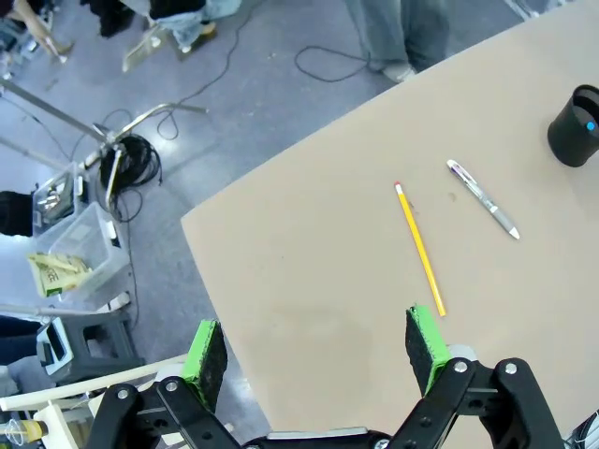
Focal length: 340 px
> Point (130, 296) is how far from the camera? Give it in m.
1.601m
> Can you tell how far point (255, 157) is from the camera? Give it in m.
1.531m
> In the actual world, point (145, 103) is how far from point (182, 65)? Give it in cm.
32.3cm
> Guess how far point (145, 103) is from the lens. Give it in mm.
1833mm
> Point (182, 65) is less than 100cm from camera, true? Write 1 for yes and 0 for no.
0
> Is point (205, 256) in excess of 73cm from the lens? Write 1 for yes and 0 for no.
0
